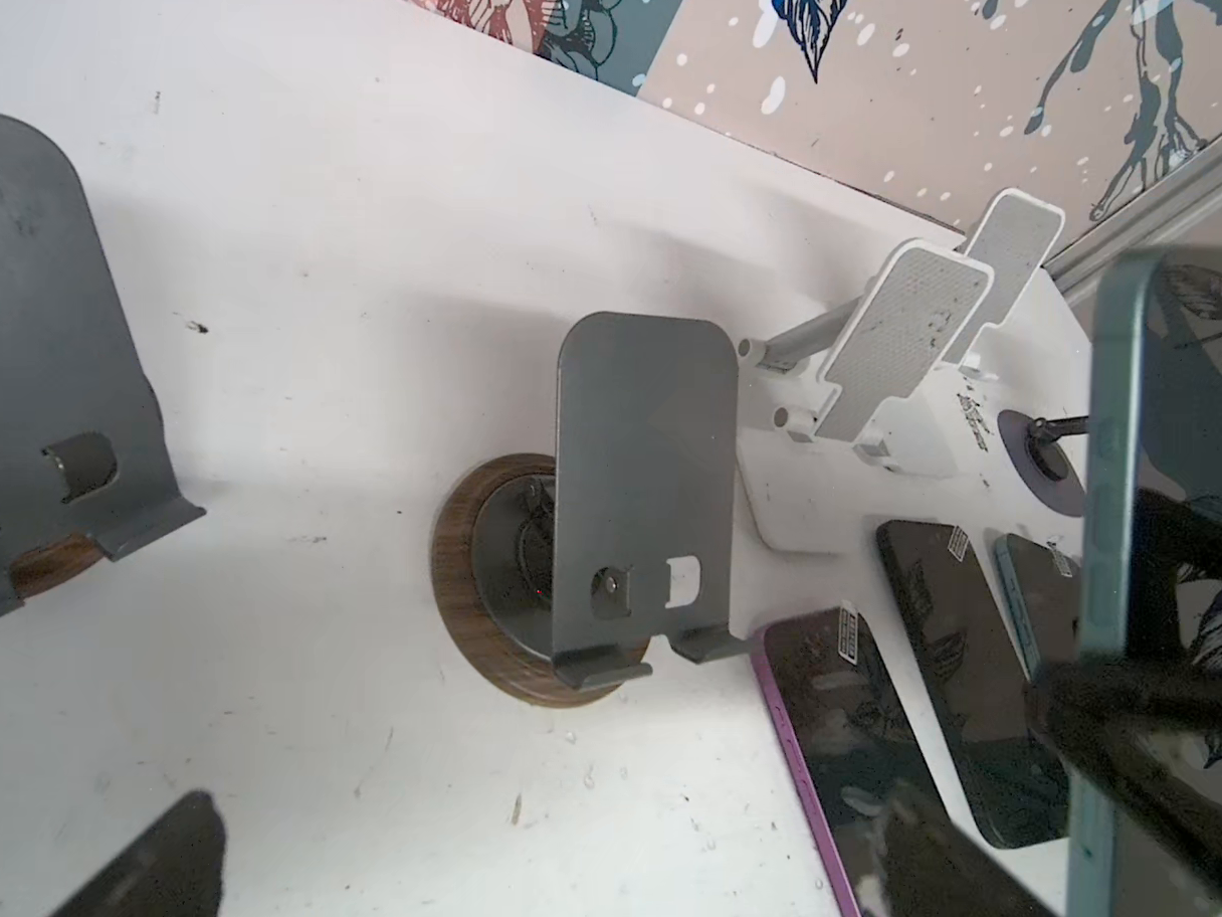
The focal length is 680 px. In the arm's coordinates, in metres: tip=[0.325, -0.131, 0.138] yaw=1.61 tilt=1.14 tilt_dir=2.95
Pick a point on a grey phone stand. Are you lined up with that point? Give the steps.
Grey phone stand: at (638, 490)
Spot straight below the gripper: (335, 889)
Error right in the image ≈ 0.056 m
Error up in the image ≈ 0.091 m
Image right, in the arm's axes = (cos(yaw), sin(yaw)) = (cos(1.61), sin(1.61)) = (-0.039, 0.999)
Image up, in the arm's axes = (-sin(yaw), cos(yaw)) = (-0.999, -0.039)
Move = error right · image right + error up · image up = 0.056 · (-0.039, 0.999) + 0.091 · (-0.999, -0.039) = (-0.093, 0.052) m
Target = tip + move = (0.325, -0.131) + (-0.093, 0.052) = (0.232, -0.079) m
Length of the move = √((-0.093)² + 0.052²) = 0.107 m
Lined up (within 0.02 m)? 0.107 ≥ 0.02, so no
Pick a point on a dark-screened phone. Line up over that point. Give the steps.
Dark-screened phone: at (1184, 513)
Spot straight below the gripper: (335, 889)
Error right in the image ≈ 0.121 m
Error up in the image ≈ 0.052 m
Image right, in the arm's axes = (cos(yaw), sin(yaw)) = (cos(1.61), sin(1.61)) = (-0.039, 0.999)
Image up, in the arm's axes = (-sin(yaw), cos(yaw)) = (-0.999, -0.039)
Move = error right · image right + error up · image up = 0.121 · (-0.039, 0.999) + 0.052 · (-0.999, -0.039) = (-0.057, 0.119) m
Target = tip + move = (0.325, -0.131) + (-0.057, 0.119) = (0.268, -0.012) m
Length of the move = √((-0.057)² + 0.119²) = 0.132 m
Lined up already (within 0.02 m)? 0.132 ≥ 0.02, so no
